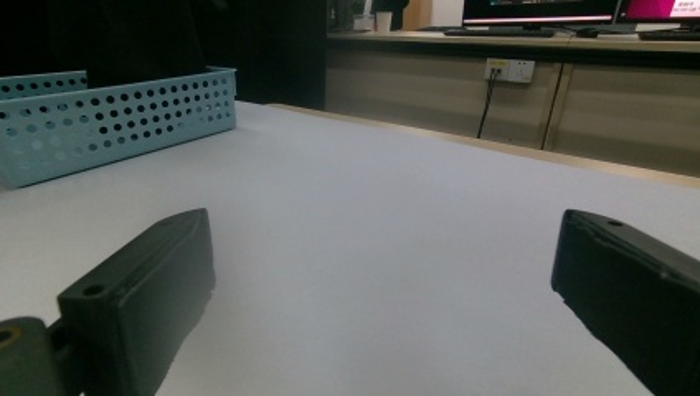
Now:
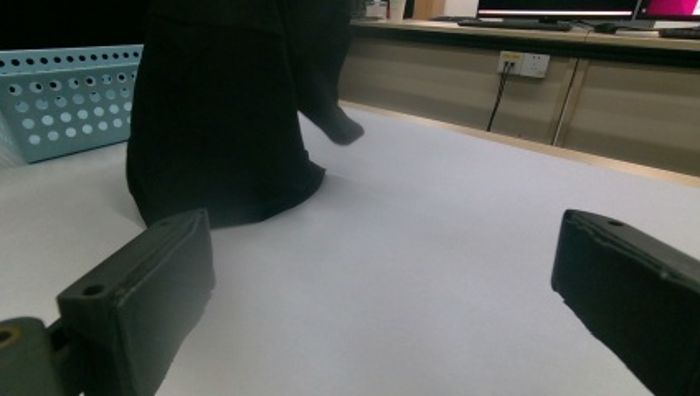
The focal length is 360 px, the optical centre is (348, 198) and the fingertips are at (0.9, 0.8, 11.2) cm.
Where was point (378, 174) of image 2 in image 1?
[368, 182]
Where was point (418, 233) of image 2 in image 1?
[409, 239]
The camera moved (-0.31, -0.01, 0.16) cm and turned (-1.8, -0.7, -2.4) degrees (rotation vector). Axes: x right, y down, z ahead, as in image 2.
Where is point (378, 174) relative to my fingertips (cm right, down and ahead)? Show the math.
Same point in image 1: (368, 182)
Lens distortion: small
With the camera's turn undone = (368, 182) rotated by (1.8, 0.7, 2.4) degrees = (373, 172)
Parallax in x = 373 − 378 = -5 px, too small to triangulate
Estimated depth ≈ 35.4 cm
Right of the camera = (x − centre x) × depth / focal length = (378 − 348) × 35.4 / 360 = 3.0 cm
Down from the camera = (y − centre y) × depth / focal length = (174 − 198) × 35.4 / 360 = -2.4 cm
From the fingertips = (right, down, depth) − fingertips = (3.0, -2.4, 35.4) − (0.9, 0.8, 11.2) = (2.1, -3.2, 24.2) cm
Between the fingers? no
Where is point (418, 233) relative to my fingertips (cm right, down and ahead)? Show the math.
Same point in image 1: (409, 239)
Lens distortion: small
With the camera's turn undone = (409, 239) rotated by (1.8, 0.7, 2.4) degrees = (412, 230)
Parallax in x = 412 − 418 = -6 px, too small to triangulate
Estimated depth ≈ 26.5 cm
Right of the camera = (x − centre x) × depth / focal length = (418 − 348) × 26.5 / 360 = 5.2 cm
Down from the camera = (y − centre y) × depth / focal length = (233 − 198) × 26.5 / 360 = 2.6 cm
From the fingertips = (right, down, depth) − fingertips = (5.2, 2.6, 26.5) − (0.9, 0.8, 11.2) = (4.3, 1.8, 15.3) cm
Between the fingers? no
